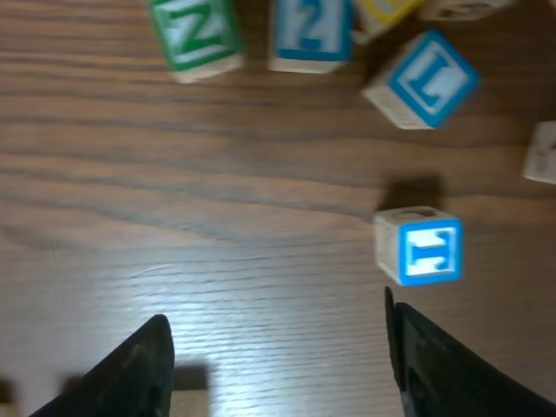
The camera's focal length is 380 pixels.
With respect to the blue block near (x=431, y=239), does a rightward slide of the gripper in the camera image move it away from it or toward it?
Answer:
toward it
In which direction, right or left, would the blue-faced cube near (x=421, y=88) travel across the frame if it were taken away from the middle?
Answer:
right
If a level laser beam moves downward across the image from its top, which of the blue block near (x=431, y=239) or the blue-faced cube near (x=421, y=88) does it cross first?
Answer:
the blue-faced cube
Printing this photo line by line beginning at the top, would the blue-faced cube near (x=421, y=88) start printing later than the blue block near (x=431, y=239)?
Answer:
no
